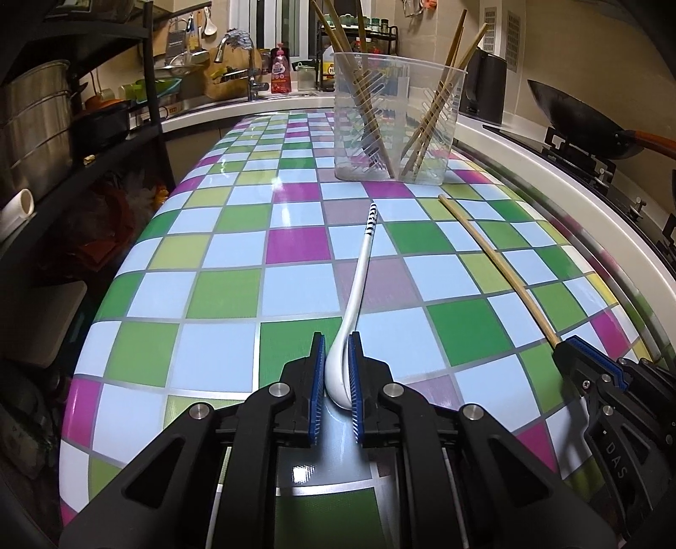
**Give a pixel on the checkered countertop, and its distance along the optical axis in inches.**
(229, 295), 6.3 in

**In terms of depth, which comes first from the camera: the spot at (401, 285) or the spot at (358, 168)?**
Pretty sure it's the spot at (401, 285).

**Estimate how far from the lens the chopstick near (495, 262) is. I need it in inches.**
I'd say 7.6 in.

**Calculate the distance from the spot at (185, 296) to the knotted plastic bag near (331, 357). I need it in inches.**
I can't spot any knotted plastic bag.

